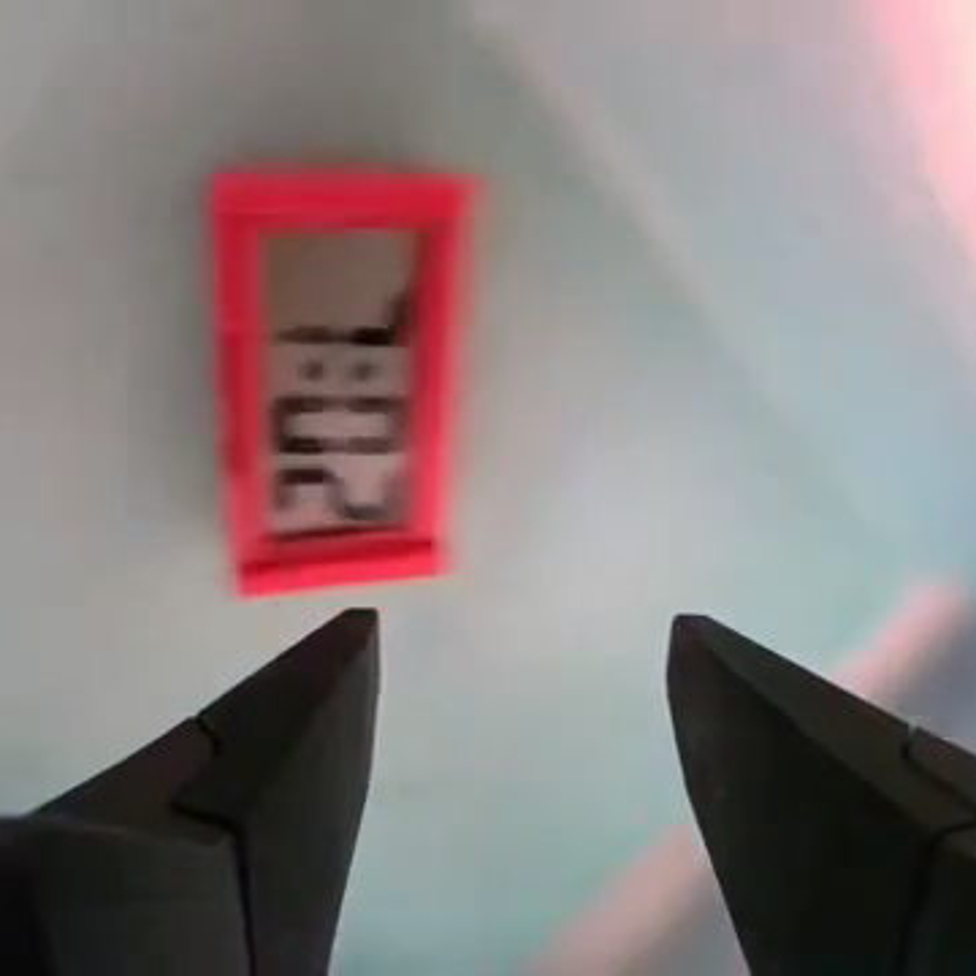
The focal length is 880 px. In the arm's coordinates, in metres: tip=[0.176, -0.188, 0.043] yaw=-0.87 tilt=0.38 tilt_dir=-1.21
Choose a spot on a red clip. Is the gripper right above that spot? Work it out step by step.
Red clip: at (342, 378)
Going straight down, the gripper lands at: (413, 509)
Error right in the image ≈ -0.011 m
Error up in the image ≈ 0.025 m
Image right, in the arm's axes = (cos(yaw), sin(yaw)) = (cos(-0.87), sin(-0.87)) = (0.645, -0.764)
Image up, in the arm's axes = (-sin(yaw), cos(yaw)) = (0.764, 0.645)
Move = error right * image right + error up * image up = -0.011 * (0.645, -0.764) + 0.025 * (0.764, 0.645) = (0.012, 0.025) m
Goal = tip + move = (0.176, -0.188) + (0.012, 0.025) = (0.188, -0.163) m
Distance to move = sqrt(0.012^2 + 0.025^2) = 0.028 m
Lined up (within 0.02 m)? 0.028 >= 0.02, so no
